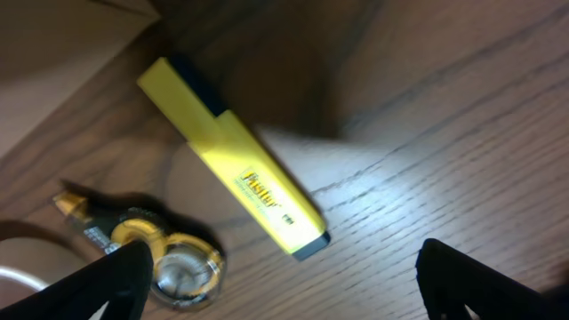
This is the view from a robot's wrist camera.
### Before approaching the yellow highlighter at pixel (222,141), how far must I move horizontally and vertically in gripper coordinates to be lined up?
2.7 cm to the left / 2.3 cm up

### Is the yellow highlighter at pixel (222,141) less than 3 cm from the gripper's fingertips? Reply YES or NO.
NO

